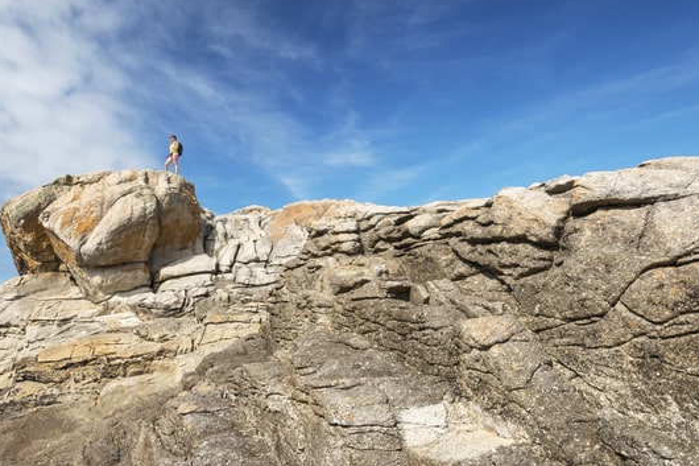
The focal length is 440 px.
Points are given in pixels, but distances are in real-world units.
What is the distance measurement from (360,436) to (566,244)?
718 cm

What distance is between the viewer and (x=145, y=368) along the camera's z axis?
19.6m

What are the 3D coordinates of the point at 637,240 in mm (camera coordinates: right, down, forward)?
(6648, 219, 10709)

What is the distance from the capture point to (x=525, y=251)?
12566 mm

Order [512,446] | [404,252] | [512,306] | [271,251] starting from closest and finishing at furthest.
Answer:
[512,446] < [512,306] < [404,252] < [271,251]

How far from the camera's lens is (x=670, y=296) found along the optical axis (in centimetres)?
959

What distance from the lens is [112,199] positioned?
80.2ft

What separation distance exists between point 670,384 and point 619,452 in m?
1.71

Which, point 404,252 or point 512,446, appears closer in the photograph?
point 512,446

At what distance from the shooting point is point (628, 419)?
927 centimetres

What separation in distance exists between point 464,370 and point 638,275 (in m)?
4.48

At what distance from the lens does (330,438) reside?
10.6m

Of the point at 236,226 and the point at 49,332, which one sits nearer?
the point at 49,332

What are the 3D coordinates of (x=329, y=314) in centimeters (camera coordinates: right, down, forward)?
(-78, 297, 1571)

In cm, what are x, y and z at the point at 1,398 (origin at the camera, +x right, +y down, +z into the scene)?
(-1634, 777, 1939)

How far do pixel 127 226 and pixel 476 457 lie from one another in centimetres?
2129

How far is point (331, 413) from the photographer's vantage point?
1090 cm

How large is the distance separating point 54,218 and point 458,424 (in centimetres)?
2380

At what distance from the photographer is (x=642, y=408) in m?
9.26

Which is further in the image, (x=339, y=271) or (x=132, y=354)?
(x=132, y=354)

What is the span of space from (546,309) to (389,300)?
450cm

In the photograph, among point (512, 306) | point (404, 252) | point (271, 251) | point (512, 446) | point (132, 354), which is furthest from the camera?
point (271, 251)

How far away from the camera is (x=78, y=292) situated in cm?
2477
